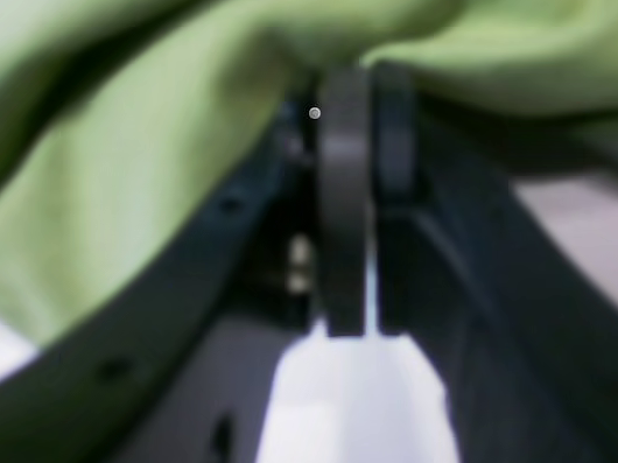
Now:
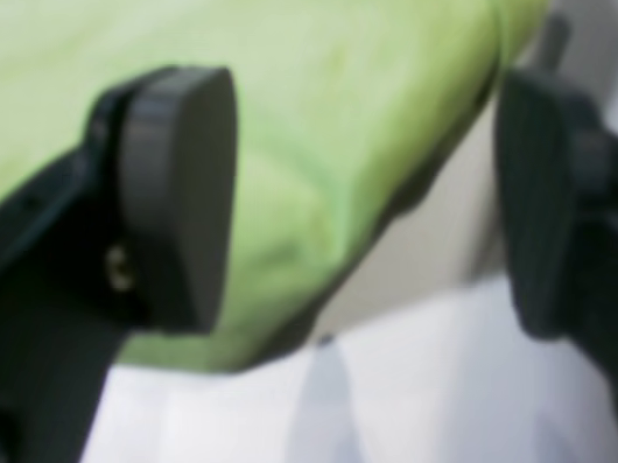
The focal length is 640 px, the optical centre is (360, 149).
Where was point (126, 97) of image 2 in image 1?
on the gripper
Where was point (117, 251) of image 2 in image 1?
on the gripper
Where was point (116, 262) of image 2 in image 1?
on the gripper
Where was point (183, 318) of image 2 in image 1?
on the gripper
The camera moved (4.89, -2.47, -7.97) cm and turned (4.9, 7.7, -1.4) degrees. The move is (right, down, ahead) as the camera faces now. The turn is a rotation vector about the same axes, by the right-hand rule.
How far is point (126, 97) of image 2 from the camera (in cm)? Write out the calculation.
Same point in image 1: it moves with the camera, so can't triangulate
Depth by eye ~ 8.8 cm
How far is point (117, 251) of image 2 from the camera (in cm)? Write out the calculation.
Same point in image 1: it moves with the camera, so can't triangulate
Depth by eye ~ 8.8 cm
